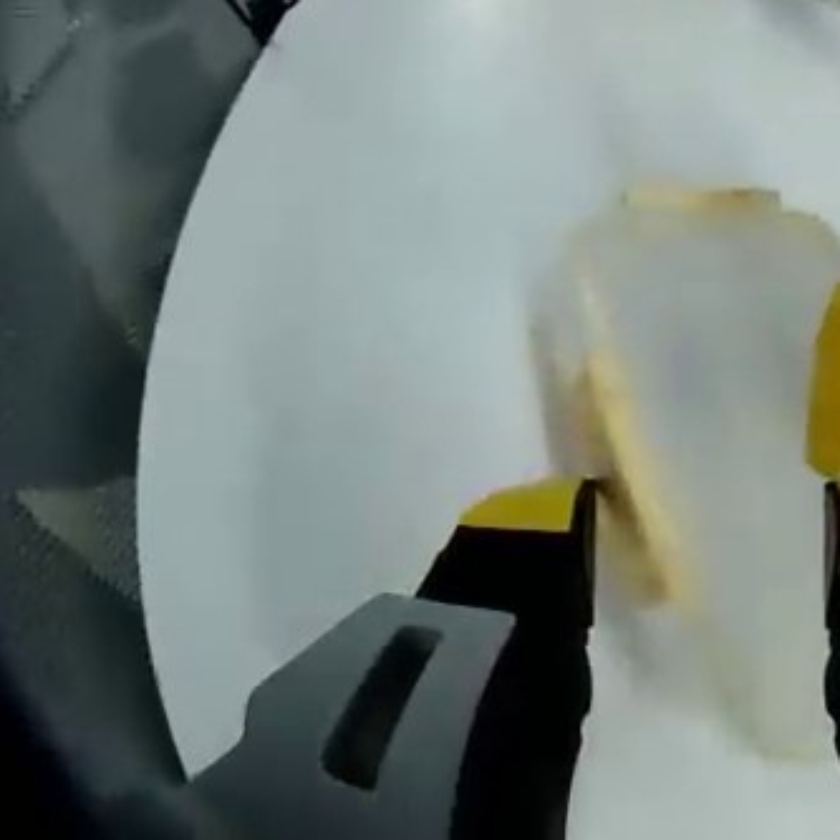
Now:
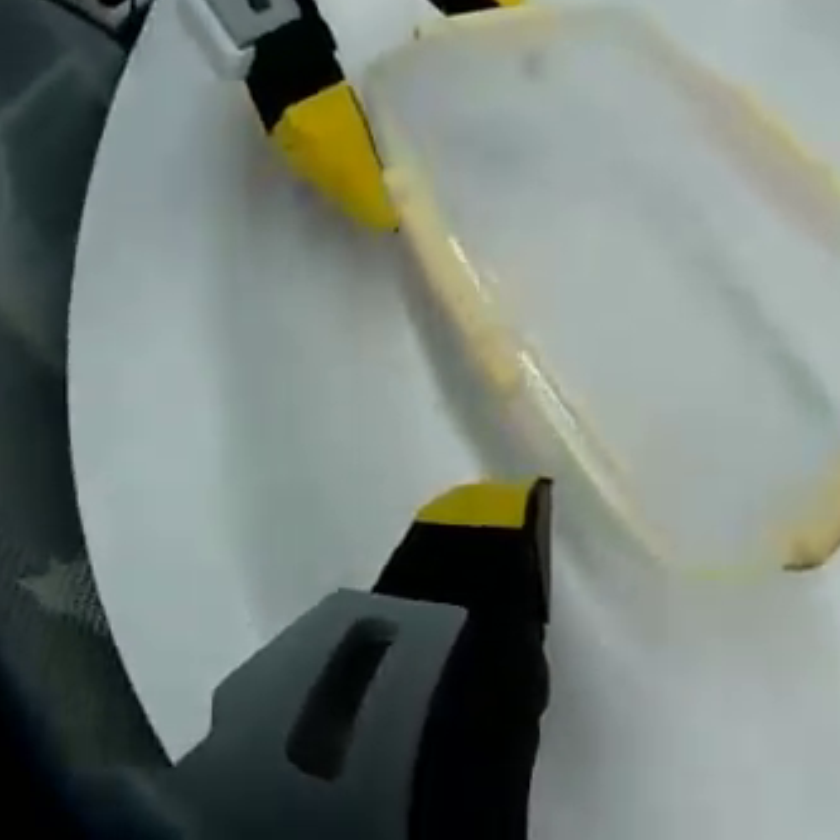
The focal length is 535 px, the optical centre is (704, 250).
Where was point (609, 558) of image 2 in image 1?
[663, 676]
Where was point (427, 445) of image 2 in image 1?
hidden
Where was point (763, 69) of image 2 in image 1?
out of view
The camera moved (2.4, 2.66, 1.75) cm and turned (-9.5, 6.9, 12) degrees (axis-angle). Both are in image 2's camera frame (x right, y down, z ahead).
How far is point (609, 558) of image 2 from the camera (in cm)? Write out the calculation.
Match in image 1: (663, 676)
Lens distortion: too large to triangulate
Depth by eye ≈ 13.6 cm
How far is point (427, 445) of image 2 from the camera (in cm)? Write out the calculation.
Match in image 1: hidden, so can't triangulate
Depth by eye ≈ 13.7 cm
